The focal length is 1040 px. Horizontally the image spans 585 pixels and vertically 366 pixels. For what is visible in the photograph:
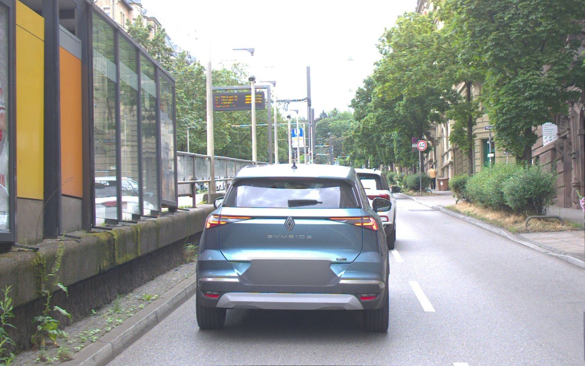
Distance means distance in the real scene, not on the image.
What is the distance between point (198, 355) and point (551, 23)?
60.0 ft

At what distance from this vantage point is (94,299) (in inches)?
374

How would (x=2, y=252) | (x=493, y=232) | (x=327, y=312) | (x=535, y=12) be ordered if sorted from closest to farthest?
(x=2, y=252)
(x=327, y=312)
(x=535, y=12)
(x=493, y=232)

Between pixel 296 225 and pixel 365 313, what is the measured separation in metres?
0.92

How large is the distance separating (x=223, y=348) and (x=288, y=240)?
1108 mm

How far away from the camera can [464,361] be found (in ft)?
27.5

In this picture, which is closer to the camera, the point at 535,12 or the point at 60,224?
the point at 60,224

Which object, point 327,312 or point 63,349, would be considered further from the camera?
point 327,312

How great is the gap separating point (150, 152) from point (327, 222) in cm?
475

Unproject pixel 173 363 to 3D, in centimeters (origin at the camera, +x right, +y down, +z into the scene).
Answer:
(-92, 145, 827)

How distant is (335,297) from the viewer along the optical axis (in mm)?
8519

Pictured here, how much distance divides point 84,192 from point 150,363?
7.61 ft

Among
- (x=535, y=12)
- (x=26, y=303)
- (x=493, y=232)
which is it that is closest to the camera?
(x=26, y=303)

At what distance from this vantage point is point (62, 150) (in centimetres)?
925

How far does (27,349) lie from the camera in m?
7.49

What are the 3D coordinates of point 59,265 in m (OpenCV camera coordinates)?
(-1.79, 0.66, 8.07)

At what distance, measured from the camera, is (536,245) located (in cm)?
2115

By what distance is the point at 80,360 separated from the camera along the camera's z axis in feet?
24.6

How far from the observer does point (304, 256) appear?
28.2ft

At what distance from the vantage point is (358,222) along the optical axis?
8.66 m

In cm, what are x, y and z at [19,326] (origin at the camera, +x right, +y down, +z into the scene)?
(-191, 103, 734)

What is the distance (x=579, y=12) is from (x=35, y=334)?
69.3ft

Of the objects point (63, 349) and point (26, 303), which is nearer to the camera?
point (26, 303)
